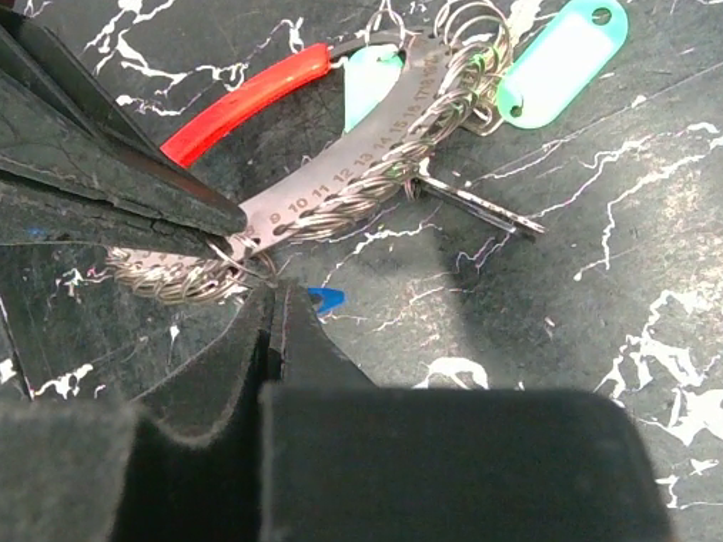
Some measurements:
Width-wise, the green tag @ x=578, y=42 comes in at 2.2 centimeters.
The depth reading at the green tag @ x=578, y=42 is 20.0 centimeters.
